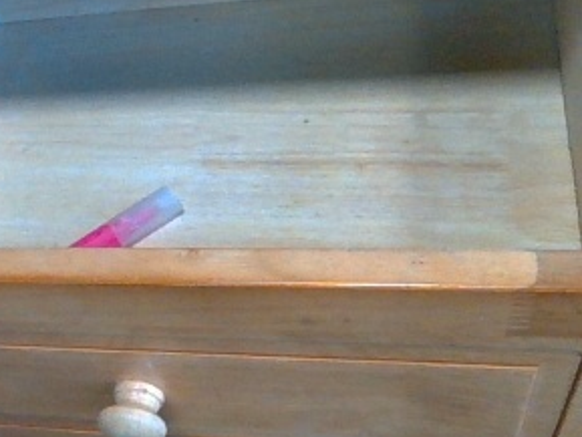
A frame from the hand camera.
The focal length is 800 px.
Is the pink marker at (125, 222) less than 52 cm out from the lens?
Yes.
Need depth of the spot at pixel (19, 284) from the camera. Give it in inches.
Roughly 9.5 in from the viewpoint.
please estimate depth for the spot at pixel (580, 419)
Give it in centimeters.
I'd say 26.9 cm.
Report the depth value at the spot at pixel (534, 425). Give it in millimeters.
276 mm.
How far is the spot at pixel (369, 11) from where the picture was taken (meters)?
Maybe 0.467 m.
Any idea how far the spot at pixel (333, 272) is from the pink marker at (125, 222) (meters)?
Close to 0.177 m.
